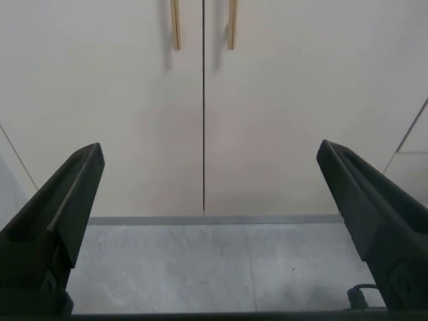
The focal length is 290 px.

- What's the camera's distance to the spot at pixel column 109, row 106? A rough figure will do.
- 19 inches.
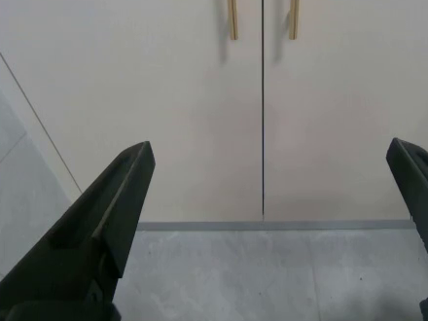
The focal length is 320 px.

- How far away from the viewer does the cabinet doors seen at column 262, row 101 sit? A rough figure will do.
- 19 inches.
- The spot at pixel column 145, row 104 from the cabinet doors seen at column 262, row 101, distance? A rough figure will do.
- 7 inches.
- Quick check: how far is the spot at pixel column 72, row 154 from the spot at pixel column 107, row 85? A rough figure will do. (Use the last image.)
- 7 inches.
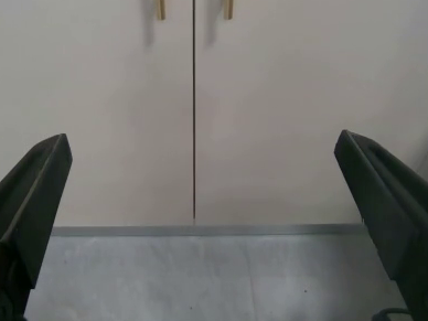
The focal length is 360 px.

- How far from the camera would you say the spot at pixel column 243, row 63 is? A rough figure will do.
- 19 inches.
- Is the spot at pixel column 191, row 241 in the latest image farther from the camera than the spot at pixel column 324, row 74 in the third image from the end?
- Yep.
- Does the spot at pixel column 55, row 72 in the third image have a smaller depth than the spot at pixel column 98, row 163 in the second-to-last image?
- Yep.
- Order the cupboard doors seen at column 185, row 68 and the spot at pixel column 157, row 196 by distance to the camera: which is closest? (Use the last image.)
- The cupboard doors seen at column 185, row 68.
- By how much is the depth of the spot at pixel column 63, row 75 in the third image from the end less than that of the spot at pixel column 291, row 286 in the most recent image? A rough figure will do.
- 12 inches.
